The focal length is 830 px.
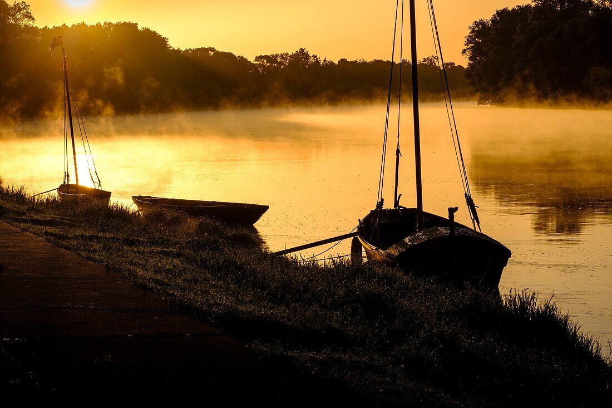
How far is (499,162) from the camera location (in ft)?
156

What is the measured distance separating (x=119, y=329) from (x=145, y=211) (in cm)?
1579

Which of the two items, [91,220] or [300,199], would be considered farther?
[300,199]

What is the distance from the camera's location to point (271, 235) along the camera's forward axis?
2244 cm

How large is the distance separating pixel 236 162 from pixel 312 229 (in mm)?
26144

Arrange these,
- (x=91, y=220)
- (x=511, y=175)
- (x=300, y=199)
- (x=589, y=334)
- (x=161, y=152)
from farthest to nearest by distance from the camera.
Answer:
(x=161, y=152)
(x=511, y=175)
(x=300, y=199)
(x=91, y=220)
(x=589, y=334)

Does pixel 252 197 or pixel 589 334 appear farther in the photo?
pixel 252 197

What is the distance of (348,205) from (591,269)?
1239cm

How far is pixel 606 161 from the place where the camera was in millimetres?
45750

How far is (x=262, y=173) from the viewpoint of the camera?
4100 centimetres

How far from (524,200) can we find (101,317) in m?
23.4

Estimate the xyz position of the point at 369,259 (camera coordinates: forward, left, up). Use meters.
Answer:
(15.74, -1.19, -1.04)

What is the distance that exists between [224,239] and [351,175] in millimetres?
21316

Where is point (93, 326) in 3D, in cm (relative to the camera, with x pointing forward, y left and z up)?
(748, 191, -110)

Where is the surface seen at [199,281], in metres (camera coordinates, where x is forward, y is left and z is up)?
(10.66, 1.36, -1.00)

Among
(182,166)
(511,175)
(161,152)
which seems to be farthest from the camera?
(161,152)

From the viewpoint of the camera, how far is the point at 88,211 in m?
19.5

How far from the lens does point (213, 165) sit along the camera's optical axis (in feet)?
156

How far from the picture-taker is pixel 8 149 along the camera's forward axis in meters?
65.3

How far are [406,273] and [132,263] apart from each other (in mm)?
4749

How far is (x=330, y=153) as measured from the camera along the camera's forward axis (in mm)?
55281

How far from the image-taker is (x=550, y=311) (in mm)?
10430

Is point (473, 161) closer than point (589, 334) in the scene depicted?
No
